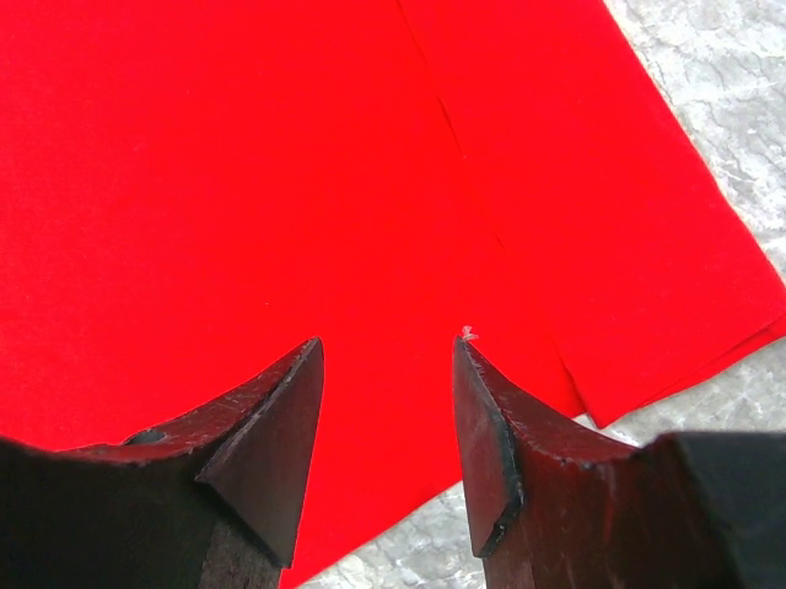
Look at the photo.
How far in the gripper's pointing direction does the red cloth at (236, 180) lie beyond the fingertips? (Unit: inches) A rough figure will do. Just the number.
5

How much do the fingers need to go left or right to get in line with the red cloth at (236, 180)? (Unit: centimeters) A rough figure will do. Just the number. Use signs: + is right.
-8

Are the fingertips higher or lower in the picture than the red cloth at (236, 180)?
lower

